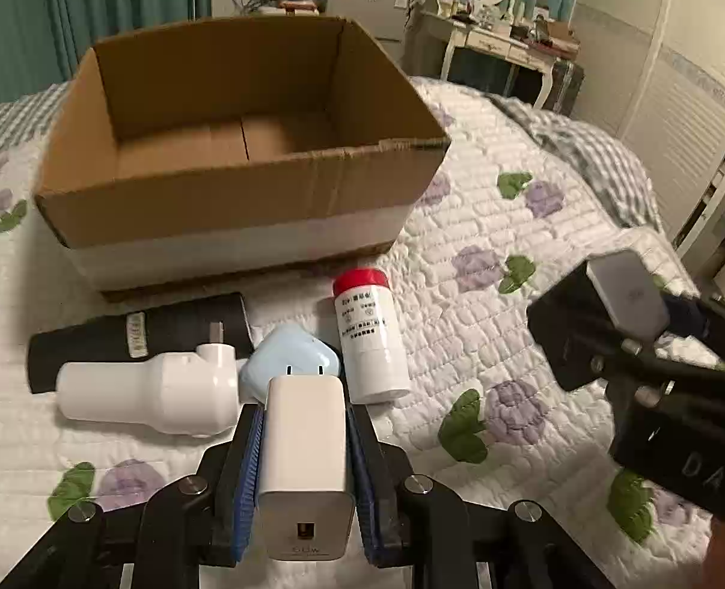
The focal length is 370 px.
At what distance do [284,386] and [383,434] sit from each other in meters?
0.101

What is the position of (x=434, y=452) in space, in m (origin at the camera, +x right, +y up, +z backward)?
(0.043, -0.087, -0.192)

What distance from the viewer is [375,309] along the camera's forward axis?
21.2 centimetres

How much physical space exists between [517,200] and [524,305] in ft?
0.367

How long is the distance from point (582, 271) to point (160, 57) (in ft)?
1.041

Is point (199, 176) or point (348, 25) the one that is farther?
point (348, 25)

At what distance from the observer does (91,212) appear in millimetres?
132

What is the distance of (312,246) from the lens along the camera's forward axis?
0.223m

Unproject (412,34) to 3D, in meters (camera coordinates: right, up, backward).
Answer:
(0.352, 1.490, -1.736)

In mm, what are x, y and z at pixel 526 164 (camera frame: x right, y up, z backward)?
(169, 131, -333)

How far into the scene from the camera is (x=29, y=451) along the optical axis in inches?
4.99

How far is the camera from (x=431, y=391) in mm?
215

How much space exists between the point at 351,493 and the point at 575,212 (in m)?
0.314

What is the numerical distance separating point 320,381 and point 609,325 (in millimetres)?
99

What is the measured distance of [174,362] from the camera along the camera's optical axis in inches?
6.20

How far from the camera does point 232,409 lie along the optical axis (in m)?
0.162

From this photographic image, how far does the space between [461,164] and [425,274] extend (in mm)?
135

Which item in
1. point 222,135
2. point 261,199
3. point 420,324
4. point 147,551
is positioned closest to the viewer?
point 147,551

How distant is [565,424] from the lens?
0.194 m

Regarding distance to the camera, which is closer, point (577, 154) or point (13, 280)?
point (13, 280)

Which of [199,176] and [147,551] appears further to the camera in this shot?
[199,176]

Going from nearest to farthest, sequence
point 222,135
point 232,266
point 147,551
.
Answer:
1. point 147,551
2. point 232,266
3. point 222,135

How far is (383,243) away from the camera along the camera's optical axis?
25.9 centimetres
